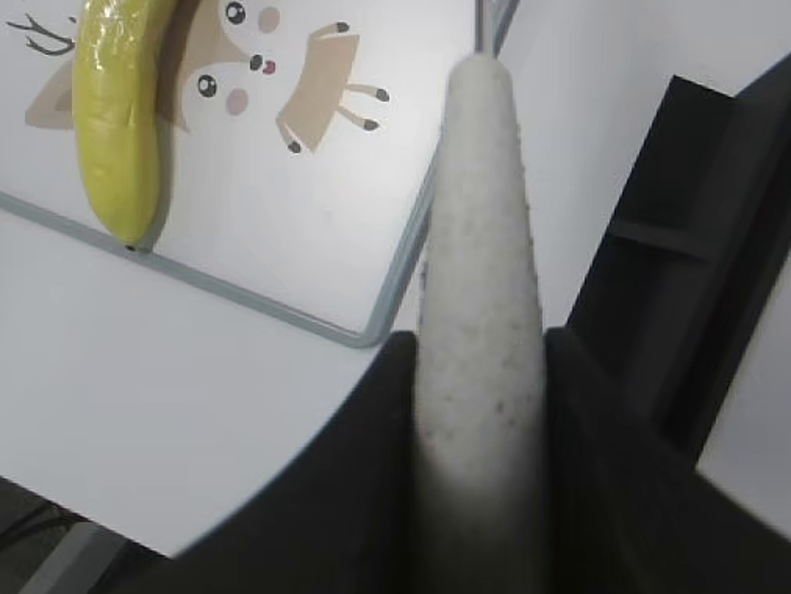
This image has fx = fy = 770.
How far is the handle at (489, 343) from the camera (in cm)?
10.5
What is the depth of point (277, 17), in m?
0.38
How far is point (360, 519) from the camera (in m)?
0.07
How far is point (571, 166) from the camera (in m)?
0.37
